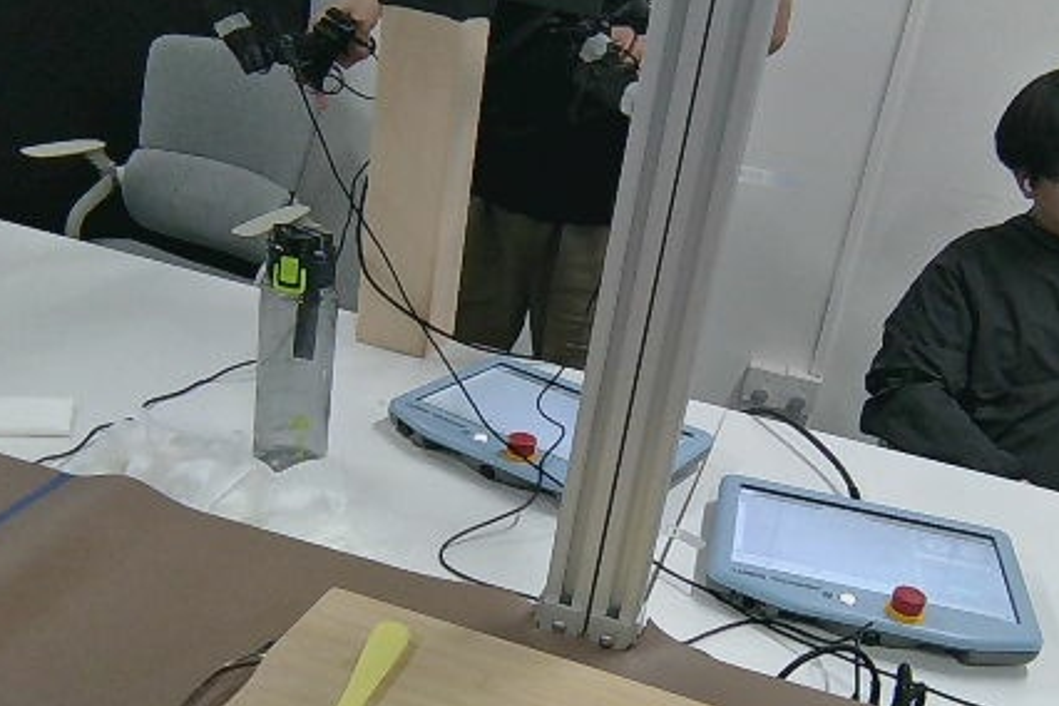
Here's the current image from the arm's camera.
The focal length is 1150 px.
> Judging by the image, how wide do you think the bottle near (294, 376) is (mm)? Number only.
67
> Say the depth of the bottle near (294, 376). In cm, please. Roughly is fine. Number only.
105
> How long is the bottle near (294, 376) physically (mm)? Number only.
223
